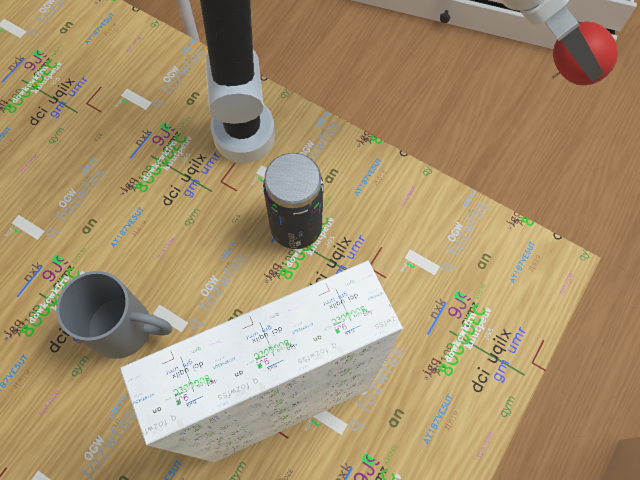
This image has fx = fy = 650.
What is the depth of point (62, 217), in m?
0.800
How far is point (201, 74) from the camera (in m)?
0.876
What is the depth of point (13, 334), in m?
0.748
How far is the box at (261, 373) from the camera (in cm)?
42.8
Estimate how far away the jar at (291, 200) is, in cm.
68.4
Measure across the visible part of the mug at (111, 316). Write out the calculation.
Real size ≈ 6.8 cm
Edge pixels: (86, 345), (131, 293)
Size in pixels = √((131 - 86)² + (345 - 293)²) = 69 px
